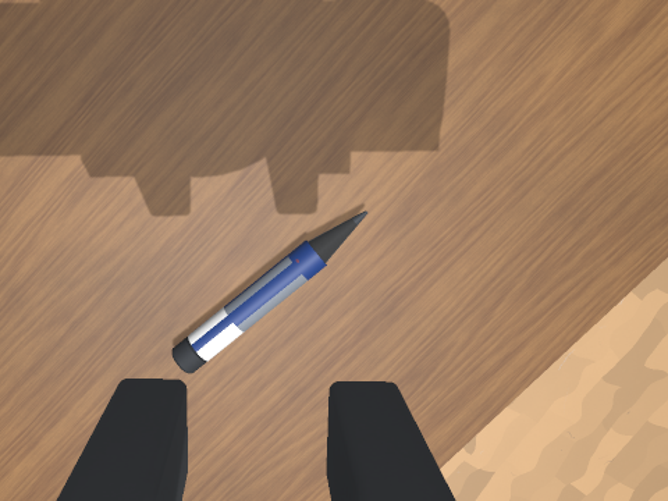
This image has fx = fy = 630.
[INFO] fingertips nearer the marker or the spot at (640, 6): the marker
